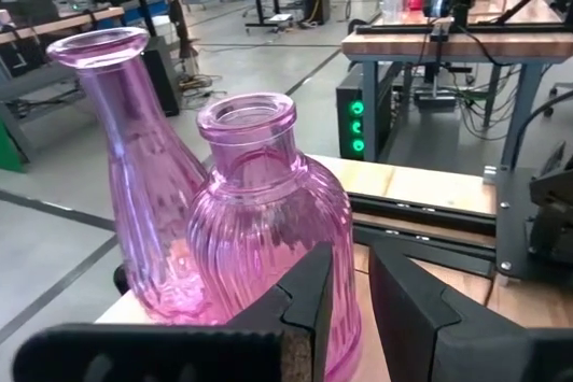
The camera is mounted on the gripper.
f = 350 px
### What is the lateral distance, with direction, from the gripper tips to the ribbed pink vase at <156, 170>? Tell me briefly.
Something like 82 millimetres to the left.

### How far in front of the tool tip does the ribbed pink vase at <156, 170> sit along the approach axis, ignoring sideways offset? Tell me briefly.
47 millimetres in the pointing direction.

